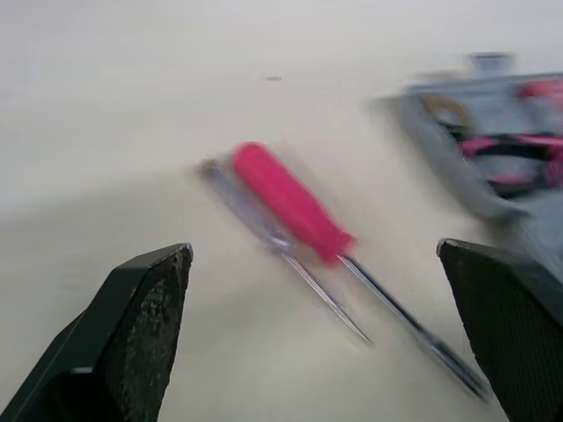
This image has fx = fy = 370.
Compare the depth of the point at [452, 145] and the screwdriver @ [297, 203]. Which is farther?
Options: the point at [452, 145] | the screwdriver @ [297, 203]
the point at [452, 145]
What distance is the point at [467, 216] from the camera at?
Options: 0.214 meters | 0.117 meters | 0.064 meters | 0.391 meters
0.214 meters
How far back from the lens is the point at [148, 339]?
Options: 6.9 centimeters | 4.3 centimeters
6.9 centimeters
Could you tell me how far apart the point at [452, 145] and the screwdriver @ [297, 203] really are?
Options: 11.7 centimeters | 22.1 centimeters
11.7 centimeters
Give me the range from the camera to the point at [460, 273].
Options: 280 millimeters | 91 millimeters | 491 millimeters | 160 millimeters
91 millimeters
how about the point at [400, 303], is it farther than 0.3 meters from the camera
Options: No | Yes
No
